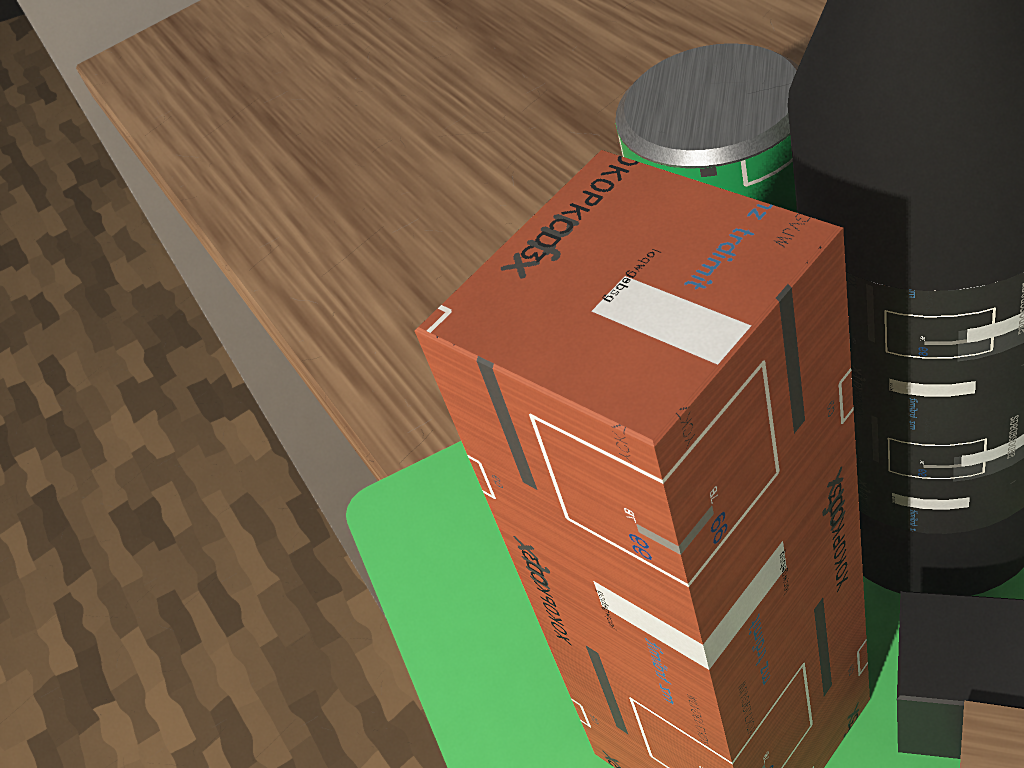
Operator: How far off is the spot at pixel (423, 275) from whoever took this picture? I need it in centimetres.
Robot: Roughly 60.6 centimeters
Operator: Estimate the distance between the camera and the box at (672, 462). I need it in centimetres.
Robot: Roughly 23.6 centimeters
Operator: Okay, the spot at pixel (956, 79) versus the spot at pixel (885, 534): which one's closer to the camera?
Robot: The spot at pixel (956, 79)
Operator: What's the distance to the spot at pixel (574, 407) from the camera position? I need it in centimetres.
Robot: Roughly 23.9 centimeters
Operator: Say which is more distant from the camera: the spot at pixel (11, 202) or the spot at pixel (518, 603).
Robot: The spot at pixel (11, 202)
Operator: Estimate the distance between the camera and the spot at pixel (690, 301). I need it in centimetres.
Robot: Roughly 25.0 centimeters
